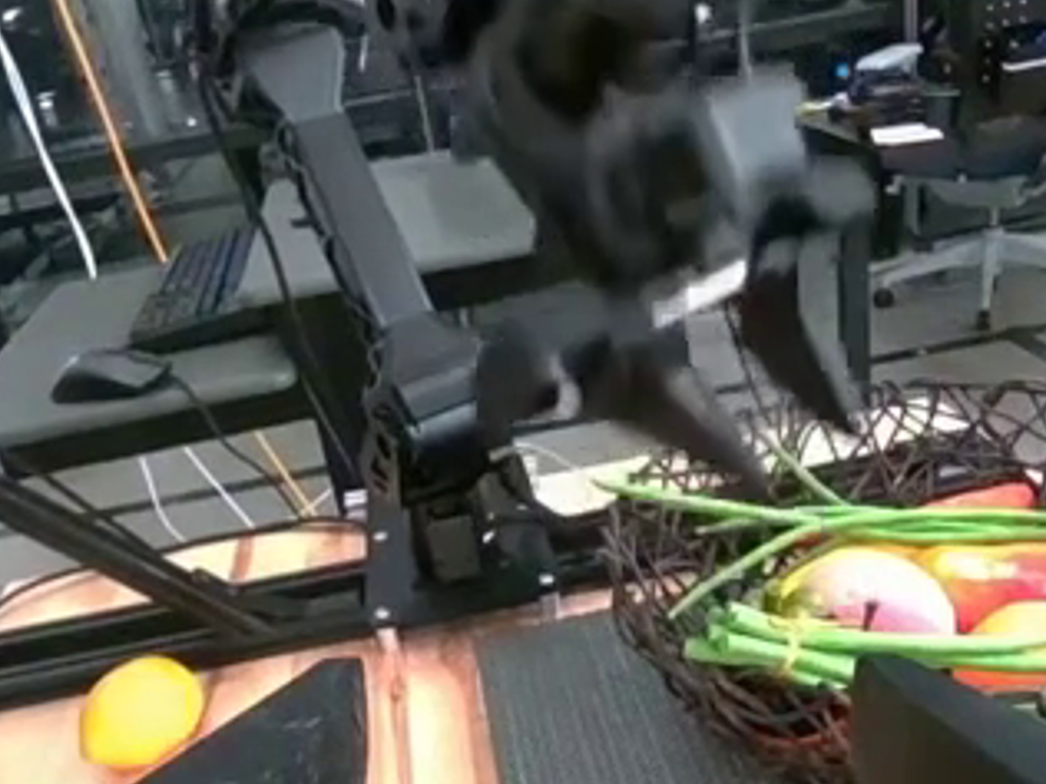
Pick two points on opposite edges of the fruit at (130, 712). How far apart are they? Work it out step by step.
Actual size ≈ 6.7 cm
Edge pixels: (81, 712), (203, 712)
Size in the image = 203 - 81 = 122 px
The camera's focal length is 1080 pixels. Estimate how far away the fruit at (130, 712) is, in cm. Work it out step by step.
Depth = focal length × actual size / size in the image = 1080 × 6.7 / 122 = 59.3 cm
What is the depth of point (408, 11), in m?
0.469
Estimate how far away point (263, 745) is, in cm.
8.2
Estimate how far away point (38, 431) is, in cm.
98.9
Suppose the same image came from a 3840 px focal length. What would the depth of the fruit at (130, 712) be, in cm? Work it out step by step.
Depth = focal length × actual size / size in the image = 3840 × 6.7 / 122 = 210.9 cm
